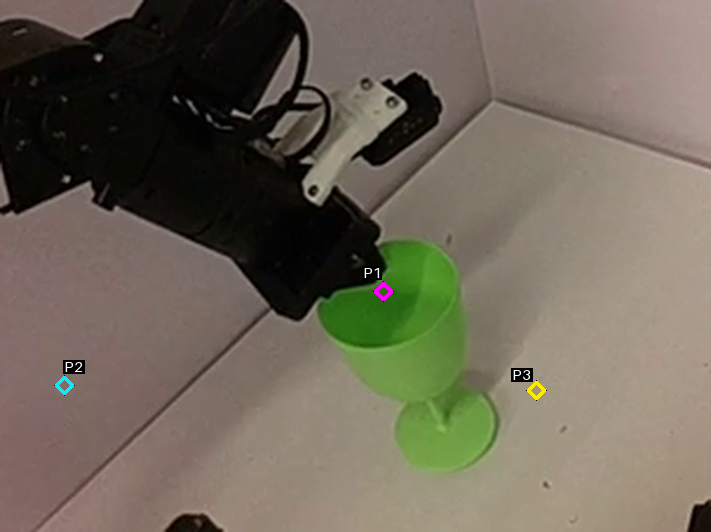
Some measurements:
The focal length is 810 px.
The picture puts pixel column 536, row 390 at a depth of 0.609 meters.
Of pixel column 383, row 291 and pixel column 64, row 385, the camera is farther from pixel column 64, row 385.
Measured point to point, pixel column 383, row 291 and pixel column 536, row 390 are 0.177 meters apart.
